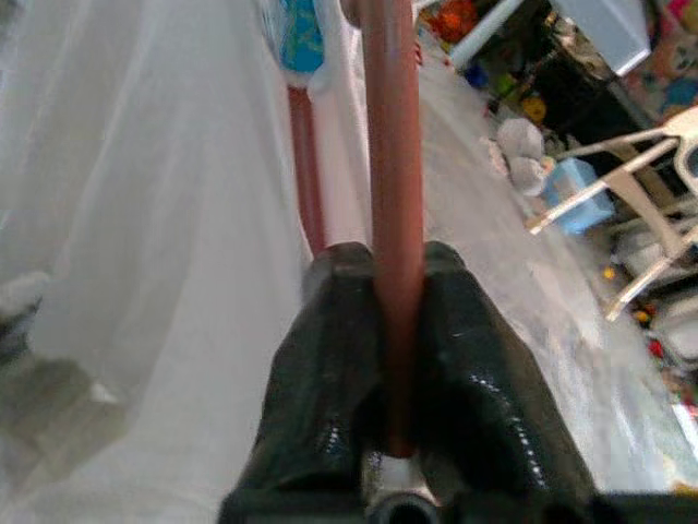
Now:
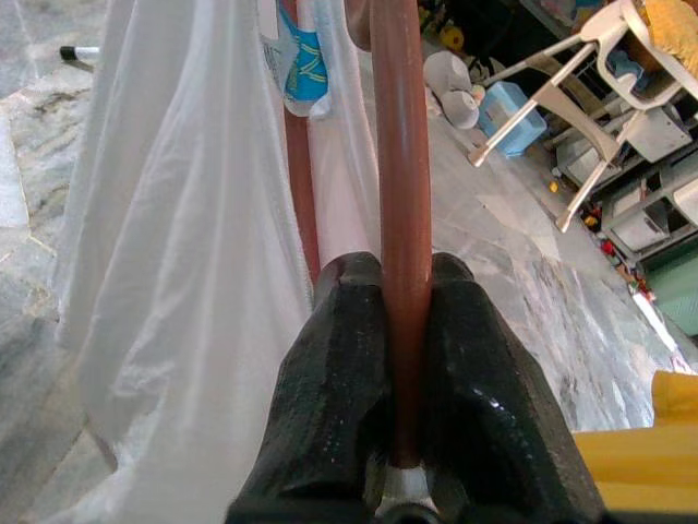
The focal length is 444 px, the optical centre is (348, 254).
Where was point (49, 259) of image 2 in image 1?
hidden
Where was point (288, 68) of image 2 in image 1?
moved
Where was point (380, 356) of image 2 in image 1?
on the gripper
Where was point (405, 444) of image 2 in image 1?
on the gripper
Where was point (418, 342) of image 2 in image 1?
on the gripper
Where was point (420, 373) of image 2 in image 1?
on the gripper
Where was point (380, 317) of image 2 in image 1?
on the gripper
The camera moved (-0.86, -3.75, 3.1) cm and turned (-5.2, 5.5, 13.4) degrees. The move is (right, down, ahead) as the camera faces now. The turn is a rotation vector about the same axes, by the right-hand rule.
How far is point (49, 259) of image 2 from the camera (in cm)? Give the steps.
Same point in image 1: hidden, so can't triangulate
Depth by eye ~ 76.9 cm
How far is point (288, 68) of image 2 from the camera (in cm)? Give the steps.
Same point in image 1: it moved, so can't triangulate
Depth by eye ~ 15.3 cm
